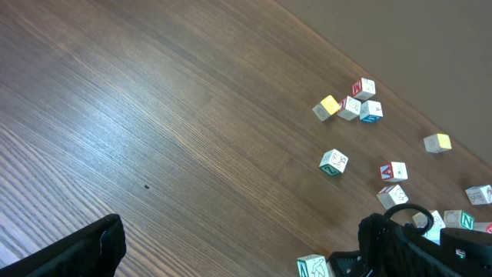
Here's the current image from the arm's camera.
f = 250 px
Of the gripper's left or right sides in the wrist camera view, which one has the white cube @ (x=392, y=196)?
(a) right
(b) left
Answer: a
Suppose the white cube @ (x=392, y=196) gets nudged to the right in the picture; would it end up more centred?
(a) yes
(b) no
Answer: b
